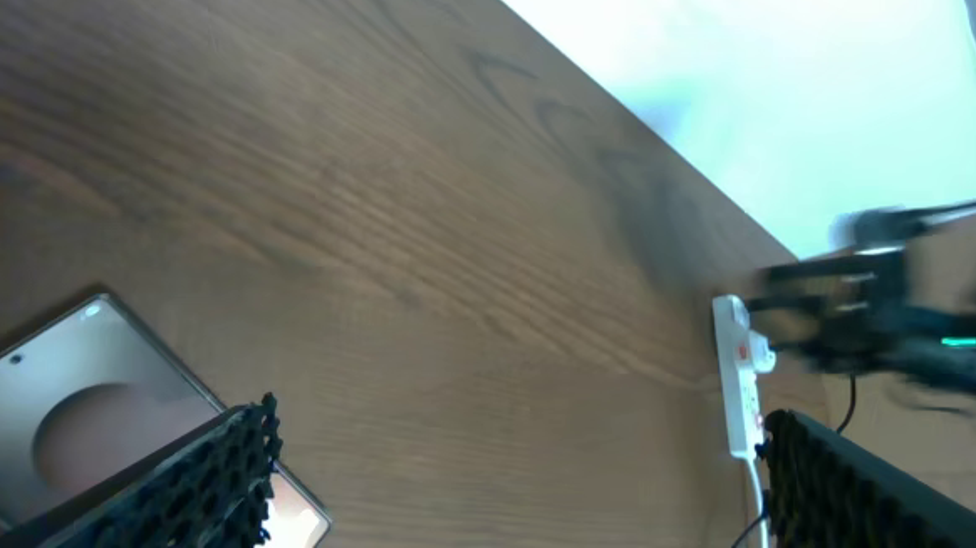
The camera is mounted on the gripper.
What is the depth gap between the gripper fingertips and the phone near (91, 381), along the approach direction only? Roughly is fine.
I'd say 11 cm.

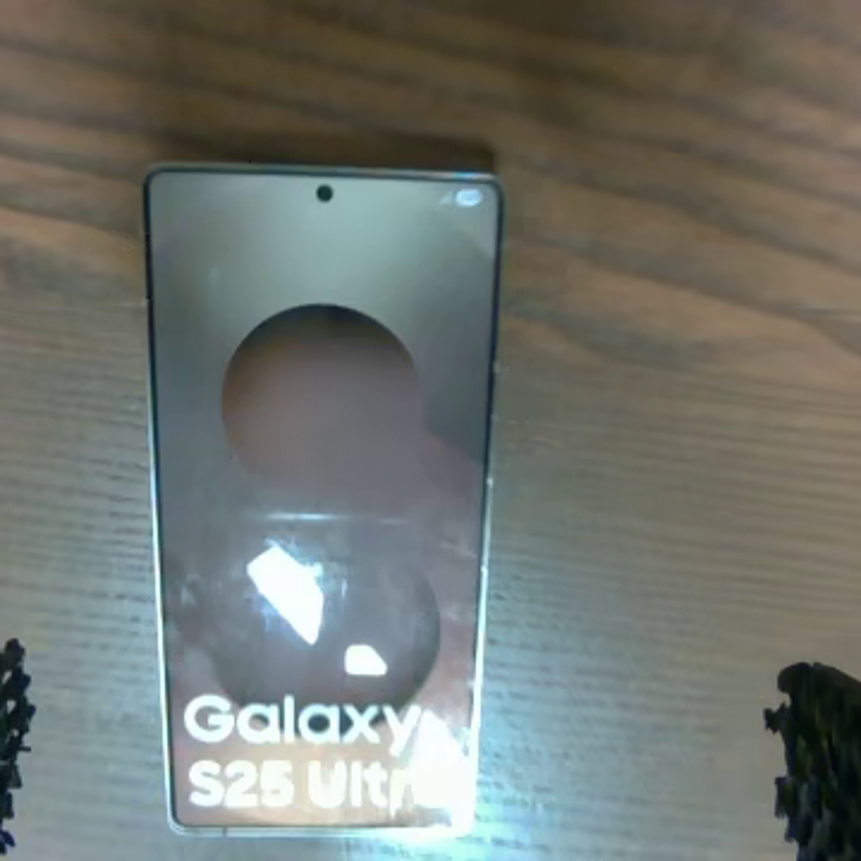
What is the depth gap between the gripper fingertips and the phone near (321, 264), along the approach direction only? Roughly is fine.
I'd say 9 cm.

